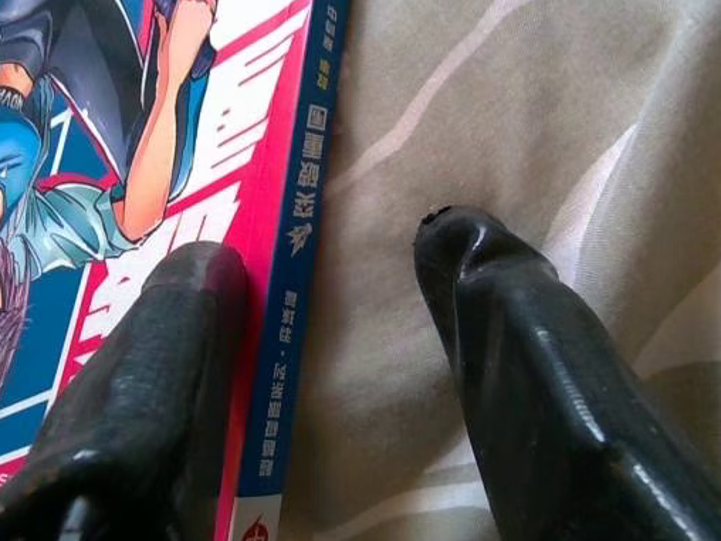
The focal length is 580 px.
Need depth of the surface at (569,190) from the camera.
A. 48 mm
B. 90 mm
B.
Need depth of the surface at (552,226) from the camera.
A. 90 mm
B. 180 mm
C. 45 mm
A.
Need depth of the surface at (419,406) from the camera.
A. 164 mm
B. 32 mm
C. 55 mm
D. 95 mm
D.
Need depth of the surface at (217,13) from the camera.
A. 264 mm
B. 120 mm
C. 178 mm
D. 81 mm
B.
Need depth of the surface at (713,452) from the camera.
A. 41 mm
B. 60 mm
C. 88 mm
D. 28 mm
C.
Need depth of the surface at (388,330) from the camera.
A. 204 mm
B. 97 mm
B.
